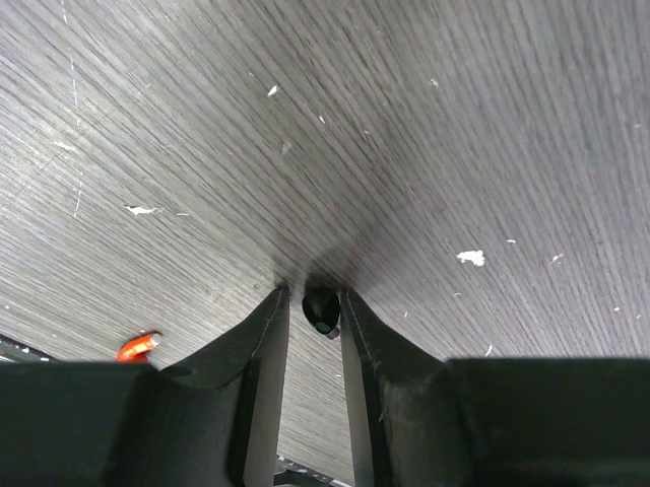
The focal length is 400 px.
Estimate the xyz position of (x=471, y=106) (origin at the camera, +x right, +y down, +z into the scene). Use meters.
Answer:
(0.036, -0.033, 0.093)

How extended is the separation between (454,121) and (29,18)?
95 mm

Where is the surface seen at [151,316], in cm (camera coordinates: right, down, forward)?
(-6.9, 2.8, 16.2)

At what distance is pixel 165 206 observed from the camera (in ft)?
0.389

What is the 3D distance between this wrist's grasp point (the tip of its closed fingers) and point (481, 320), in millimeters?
68

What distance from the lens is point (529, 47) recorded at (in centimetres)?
8.3

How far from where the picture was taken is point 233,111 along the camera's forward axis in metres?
0.096

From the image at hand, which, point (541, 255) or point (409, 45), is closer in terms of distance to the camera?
point (409, 45)

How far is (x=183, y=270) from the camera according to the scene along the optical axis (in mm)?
140

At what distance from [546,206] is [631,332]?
0.091 meters

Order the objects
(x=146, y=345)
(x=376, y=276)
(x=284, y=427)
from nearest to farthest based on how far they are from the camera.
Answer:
1. (x=376, y=276)
2. (x=146, y=345)
3. (x=284, y=427)

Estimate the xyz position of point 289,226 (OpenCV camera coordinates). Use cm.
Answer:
(-0.9, -0.7, 12.4)

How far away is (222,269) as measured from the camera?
0.457 feet

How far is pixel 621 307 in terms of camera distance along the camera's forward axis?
0.150 m

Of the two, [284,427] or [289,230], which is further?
[284,427]

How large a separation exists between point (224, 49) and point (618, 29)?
0.081 metres

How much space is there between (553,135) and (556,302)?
0.077 meters

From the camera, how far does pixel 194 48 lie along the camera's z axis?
85 mm

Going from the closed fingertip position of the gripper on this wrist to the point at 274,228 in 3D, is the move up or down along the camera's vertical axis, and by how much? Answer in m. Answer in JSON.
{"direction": "up", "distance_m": 0.024}

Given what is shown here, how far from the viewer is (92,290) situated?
15.1 centimetres

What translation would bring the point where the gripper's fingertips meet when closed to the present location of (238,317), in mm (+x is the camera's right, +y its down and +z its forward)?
(-31, 10, 11)

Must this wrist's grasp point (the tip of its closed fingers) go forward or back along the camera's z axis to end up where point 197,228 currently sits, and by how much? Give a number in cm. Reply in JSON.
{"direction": "back", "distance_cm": 2.4}

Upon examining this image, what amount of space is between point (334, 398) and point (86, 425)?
7.84 inches

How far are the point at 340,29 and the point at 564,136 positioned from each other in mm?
61

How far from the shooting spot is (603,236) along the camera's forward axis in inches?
4.85

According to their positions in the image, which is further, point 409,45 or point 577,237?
point 577,237

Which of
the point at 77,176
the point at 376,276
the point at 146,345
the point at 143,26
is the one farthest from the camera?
the point at 146,345
